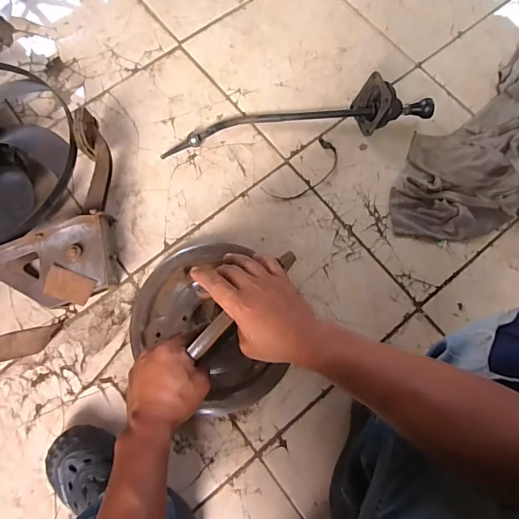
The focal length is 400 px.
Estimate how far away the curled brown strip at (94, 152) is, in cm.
78.1
